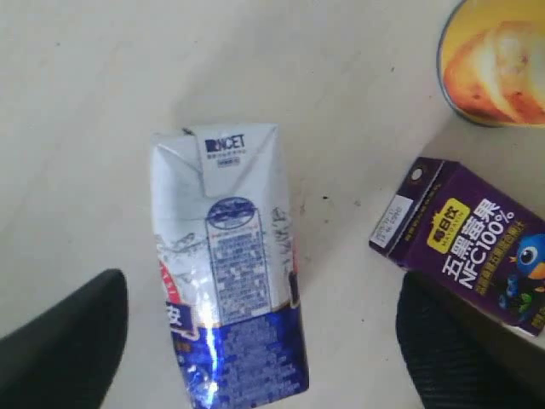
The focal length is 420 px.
From the hand's current position, the purple carton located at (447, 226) is to the right.
The forward distance from the fingertips along the gripper's axis to the purple carton is 0.063 m.
